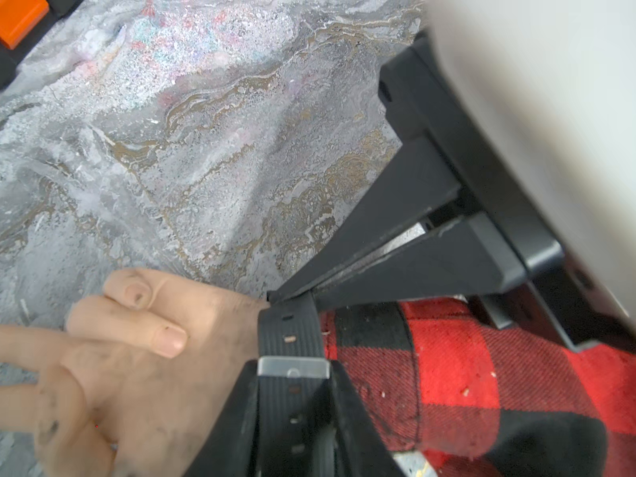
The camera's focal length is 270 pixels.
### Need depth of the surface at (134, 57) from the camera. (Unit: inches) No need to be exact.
Roughly 7 in.

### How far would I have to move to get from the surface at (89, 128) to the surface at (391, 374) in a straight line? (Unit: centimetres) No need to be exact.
Roughly 22 cm.

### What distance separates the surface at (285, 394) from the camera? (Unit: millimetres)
Roughly 80 mm.

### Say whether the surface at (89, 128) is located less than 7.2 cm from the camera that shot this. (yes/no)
No.

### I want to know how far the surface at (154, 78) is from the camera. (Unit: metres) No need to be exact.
Roughly 0.17 m.

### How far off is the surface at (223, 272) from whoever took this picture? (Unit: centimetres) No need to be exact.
Roughly 16 cm.

